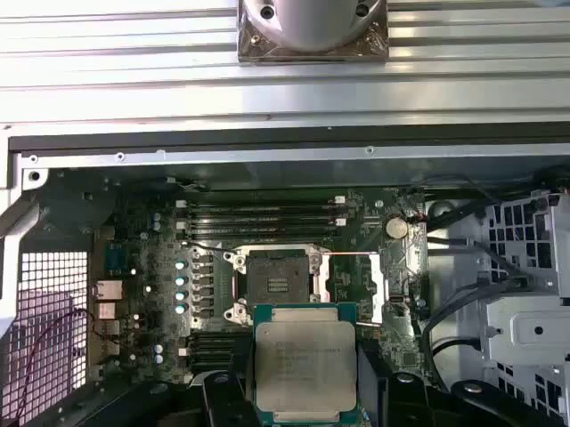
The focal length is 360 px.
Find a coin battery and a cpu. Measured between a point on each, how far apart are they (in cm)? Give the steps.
Coin battery: at (396, 228), depth ~ 33.2 cm
Cpu: at (305, 365), depth ~ 15.0 cm
Gap in the image plane ~ 11.1 cm
Depth gap = 33.2 - 15.0 = 18.2 cm
Distance = sqrt(gap in the image plane**2 + depth gap**2) = sqrt(11.1**2 + 18.2**2) = 21.3 cm
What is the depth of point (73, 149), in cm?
19.7
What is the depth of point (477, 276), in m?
0.345
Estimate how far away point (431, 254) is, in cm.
35.0
